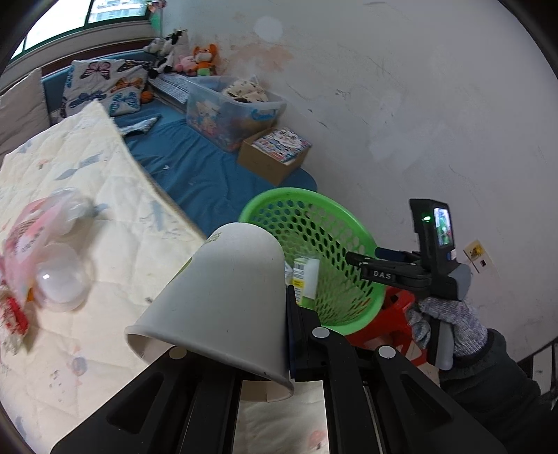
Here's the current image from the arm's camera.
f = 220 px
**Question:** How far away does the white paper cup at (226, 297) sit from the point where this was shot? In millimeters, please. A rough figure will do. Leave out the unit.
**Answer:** 78

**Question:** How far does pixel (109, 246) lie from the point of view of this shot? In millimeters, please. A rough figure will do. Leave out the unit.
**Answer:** 177

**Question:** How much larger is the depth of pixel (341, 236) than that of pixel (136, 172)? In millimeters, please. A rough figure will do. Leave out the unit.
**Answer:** 190

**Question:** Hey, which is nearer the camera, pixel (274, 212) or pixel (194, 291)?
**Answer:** pixel (194, 291)

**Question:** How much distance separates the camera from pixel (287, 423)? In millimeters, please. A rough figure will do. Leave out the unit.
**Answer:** 140

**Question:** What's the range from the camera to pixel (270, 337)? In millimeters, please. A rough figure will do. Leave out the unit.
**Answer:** 73

